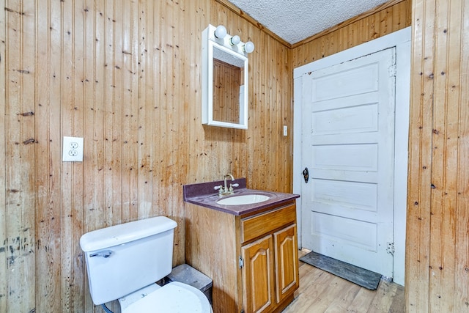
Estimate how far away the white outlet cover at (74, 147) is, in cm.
112.5
